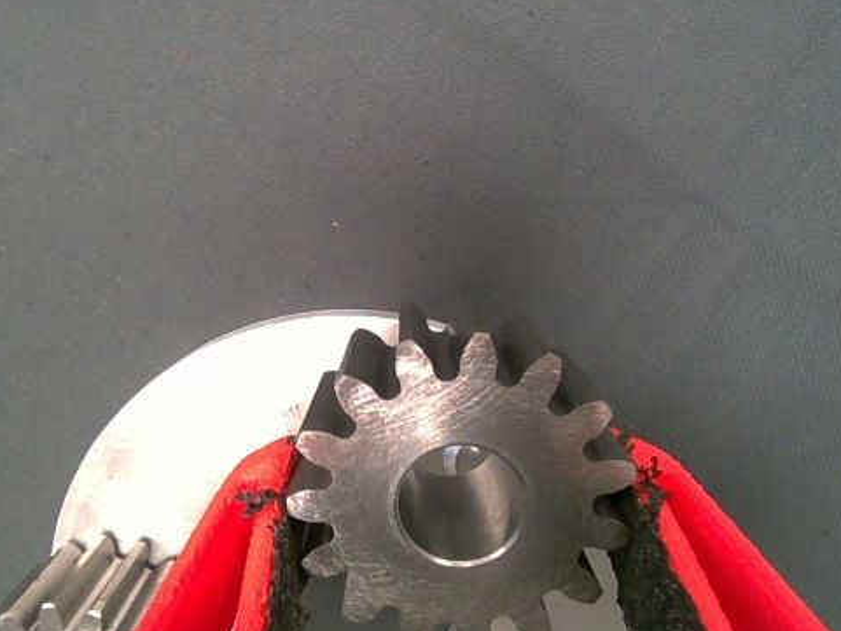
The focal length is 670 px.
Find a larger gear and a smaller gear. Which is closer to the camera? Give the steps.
Larger gear: pixel (434, 514), depth ≈ 8.5 cm
Smaller gear: pixel (65, 630), depth ≈ 12.2 cm
Comparison: 8.5 < 12.2
Closer to the camera: larger gear
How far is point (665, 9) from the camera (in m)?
0.138
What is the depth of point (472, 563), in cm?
7.8
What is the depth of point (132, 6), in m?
0.136
